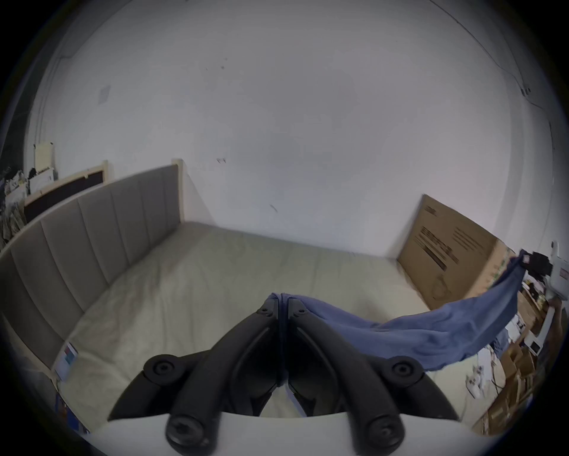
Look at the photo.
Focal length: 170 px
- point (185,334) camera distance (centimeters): 39
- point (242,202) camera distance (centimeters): 94
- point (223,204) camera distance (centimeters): 95
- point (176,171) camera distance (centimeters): 81
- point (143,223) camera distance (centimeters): 60
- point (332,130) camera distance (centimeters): 75
